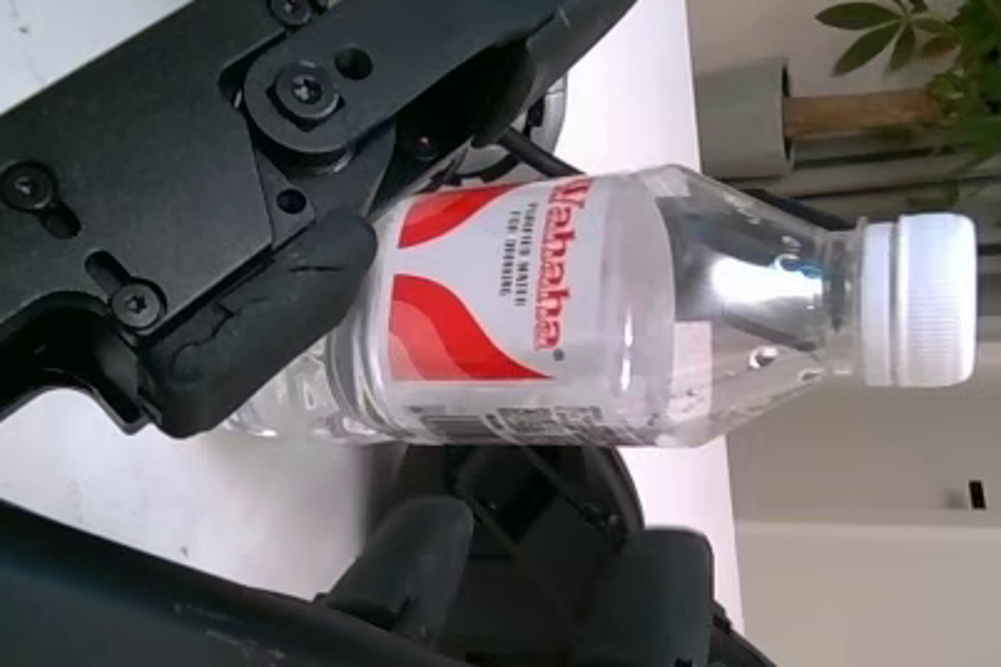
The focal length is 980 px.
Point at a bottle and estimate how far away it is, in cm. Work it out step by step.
Pixel: (593, 327)
Endpoints: (600, 175), (600, 444)
Span in pixels = 444 - 175 = 269 px
Real span ≈ 5.3 cm
Depth = focal length · real span / span in pixels = 980 · 5.3 / 269 = 19.3 cm
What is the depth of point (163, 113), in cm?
7.8
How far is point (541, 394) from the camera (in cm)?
19.0
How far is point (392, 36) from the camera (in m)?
0.09
